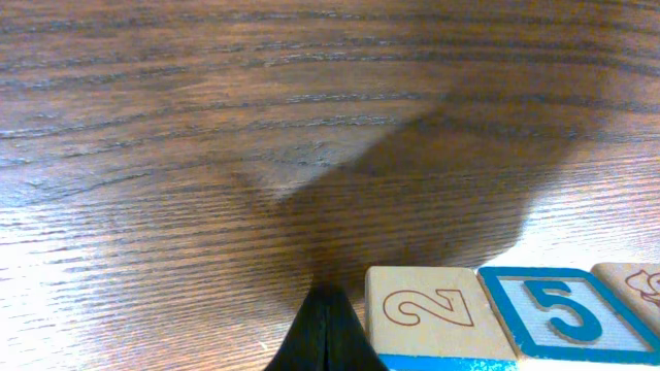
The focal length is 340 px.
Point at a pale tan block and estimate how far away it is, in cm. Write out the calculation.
Position in the image: (431, 318)
Endpoints: (365, 310), (493, 314)
Apparent size = sqrt((493 - 365)^2 + (314 - 310)^2) = 128 px
True size ≈ 3.1 cm
Distance from the camera = focal length * true size / apparent size = 340 * 3.1 / 128 = 8.2 cm
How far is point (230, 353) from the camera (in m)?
0.095
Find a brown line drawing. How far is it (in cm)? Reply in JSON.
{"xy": [448, 307], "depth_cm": 8.3}
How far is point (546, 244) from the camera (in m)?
0.119
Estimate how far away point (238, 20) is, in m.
0.066
